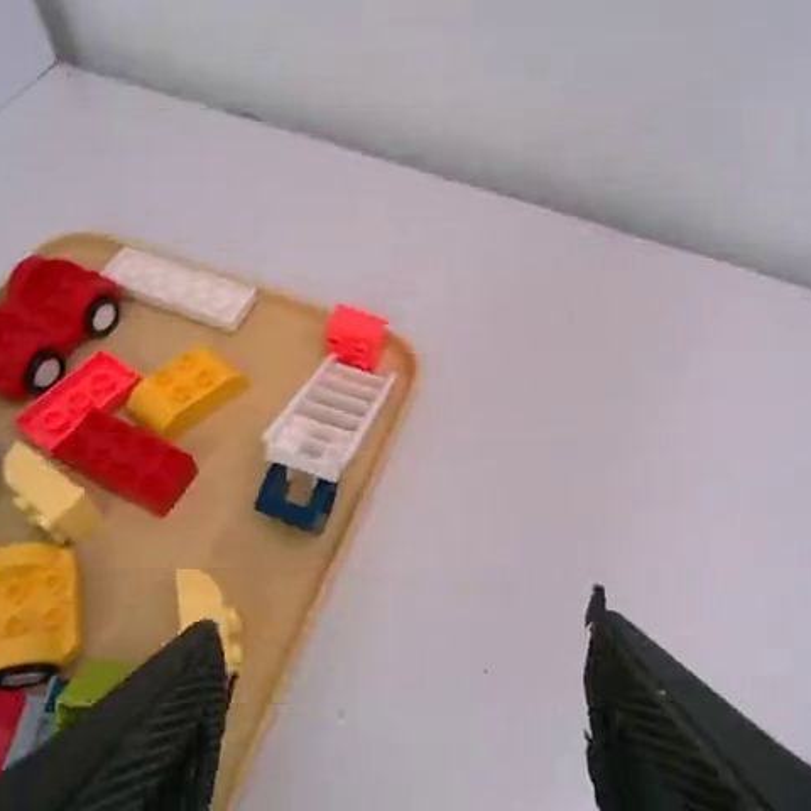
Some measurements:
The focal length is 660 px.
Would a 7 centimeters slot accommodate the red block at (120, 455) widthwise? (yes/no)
Yes.

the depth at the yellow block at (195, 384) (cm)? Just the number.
37.0

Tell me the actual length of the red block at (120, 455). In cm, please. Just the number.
6.6

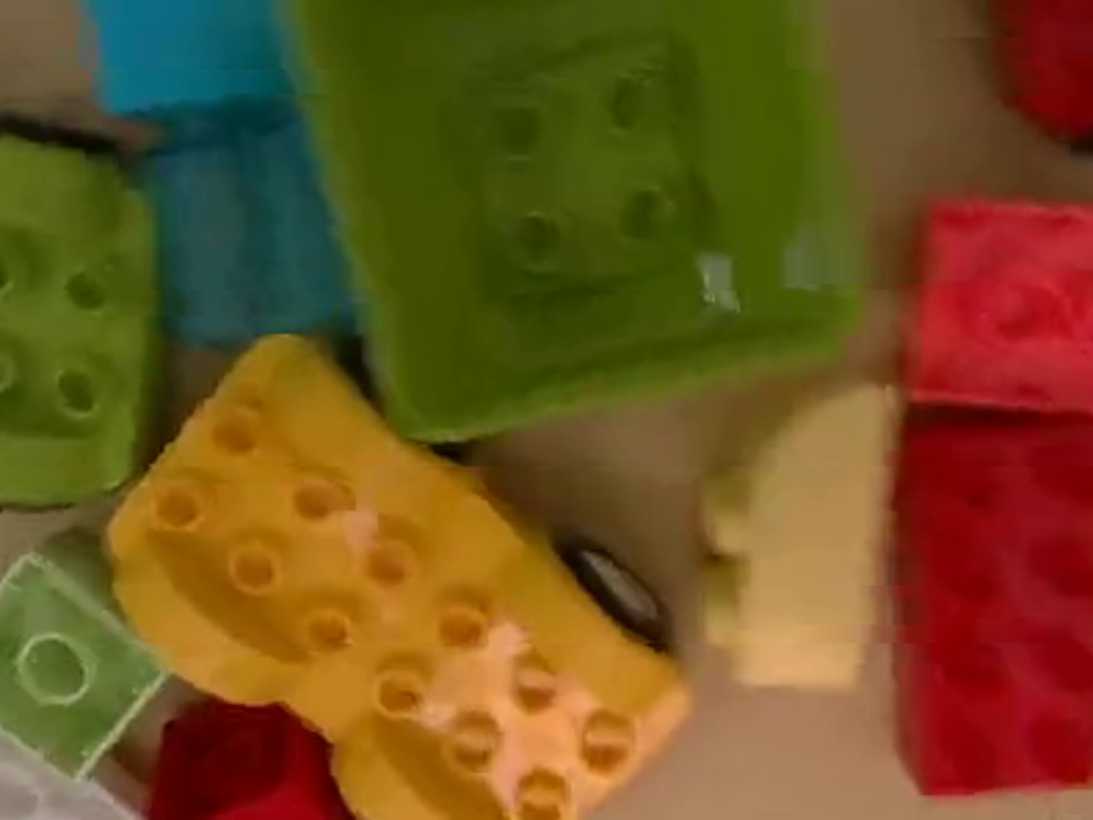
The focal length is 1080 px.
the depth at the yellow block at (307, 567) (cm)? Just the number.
18.0

